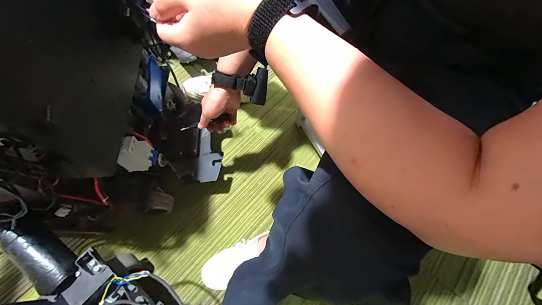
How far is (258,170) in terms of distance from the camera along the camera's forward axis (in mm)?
742

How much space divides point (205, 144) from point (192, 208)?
194 mm

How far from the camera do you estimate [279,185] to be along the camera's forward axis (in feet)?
2.36

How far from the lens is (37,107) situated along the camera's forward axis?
0.36m

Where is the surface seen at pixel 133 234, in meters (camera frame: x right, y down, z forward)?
(-0.392, 0.232, 0.666)

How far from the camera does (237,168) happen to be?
744 mm

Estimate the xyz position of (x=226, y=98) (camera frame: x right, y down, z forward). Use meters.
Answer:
(-0.088, -0.106, 0.459)

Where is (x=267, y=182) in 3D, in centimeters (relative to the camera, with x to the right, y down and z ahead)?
(-1.1, 9.4, 72.3)

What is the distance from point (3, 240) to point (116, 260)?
0.20 m

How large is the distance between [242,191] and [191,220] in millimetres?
167

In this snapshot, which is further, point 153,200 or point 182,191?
point 182,191

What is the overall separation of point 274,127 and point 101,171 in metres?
0.51

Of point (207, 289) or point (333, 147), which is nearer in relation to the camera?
point (333, 147)

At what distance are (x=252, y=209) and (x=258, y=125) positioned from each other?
29.0 cm

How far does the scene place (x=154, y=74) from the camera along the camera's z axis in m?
0.62

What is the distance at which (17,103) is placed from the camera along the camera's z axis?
1.085 ft

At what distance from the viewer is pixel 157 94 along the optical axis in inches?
24.39

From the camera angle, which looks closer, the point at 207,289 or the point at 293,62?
the point at 293,62

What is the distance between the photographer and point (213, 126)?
0.54 m

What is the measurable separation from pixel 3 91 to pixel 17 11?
105mm

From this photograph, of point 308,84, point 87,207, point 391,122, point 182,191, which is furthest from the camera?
point 182,191

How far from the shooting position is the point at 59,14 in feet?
1.18

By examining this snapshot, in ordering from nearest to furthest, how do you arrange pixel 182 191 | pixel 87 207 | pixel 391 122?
pixel 391 122, pixel 87 207, pixel 182 191
